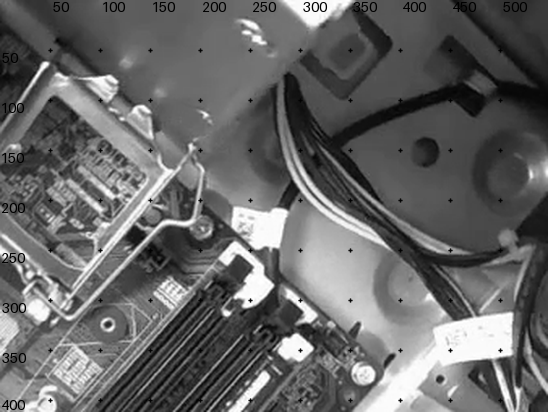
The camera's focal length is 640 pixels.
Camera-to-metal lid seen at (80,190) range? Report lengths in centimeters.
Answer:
19.7 centimeters
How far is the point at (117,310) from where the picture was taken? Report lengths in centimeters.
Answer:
19.8 centimeters
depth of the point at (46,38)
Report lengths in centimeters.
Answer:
20.4 centimeters
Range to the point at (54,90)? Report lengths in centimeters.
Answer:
17.6 centimeters
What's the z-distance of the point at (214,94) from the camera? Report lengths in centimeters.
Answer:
11.8 centimeters
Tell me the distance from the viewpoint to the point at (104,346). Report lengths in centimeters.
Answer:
19.7 centimeters
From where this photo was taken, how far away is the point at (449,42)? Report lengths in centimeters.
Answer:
23.1 centimeters
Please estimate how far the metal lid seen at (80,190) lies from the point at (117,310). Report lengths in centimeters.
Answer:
4.0 centimeters
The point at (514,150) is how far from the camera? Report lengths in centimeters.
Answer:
23.6 centimeters
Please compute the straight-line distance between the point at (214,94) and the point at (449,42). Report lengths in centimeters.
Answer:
13.6 centimeters
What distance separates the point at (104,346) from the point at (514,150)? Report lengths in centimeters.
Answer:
15.4 centimeters
